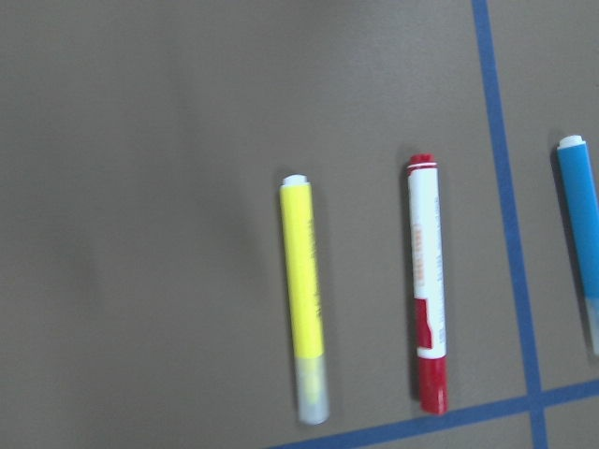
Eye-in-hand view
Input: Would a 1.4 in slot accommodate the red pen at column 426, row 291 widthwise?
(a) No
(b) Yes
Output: b
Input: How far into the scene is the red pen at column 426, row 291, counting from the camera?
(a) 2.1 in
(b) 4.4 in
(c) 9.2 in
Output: c
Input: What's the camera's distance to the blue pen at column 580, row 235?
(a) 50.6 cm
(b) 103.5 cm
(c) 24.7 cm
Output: c
